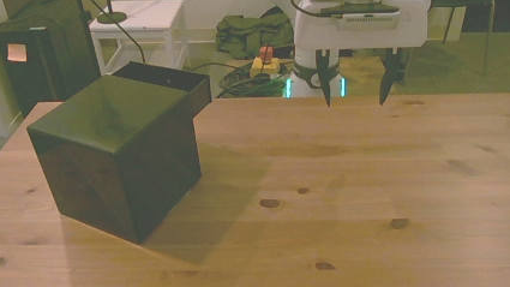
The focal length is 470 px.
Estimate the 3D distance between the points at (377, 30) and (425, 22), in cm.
6.8
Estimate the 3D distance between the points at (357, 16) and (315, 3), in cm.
6.7
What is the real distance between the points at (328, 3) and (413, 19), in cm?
12.8
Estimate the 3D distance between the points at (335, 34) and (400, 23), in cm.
9.4
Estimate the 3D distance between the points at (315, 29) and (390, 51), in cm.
12.1
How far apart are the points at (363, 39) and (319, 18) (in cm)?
7.2
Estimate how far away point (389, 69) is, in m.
0.72
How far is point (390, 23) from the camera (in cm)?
68.7
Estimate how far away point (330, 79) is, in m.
0.74
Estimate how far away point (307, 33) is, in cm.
70.2
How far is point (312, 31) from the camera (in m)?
0.70
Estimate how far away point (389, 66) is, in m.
0.72
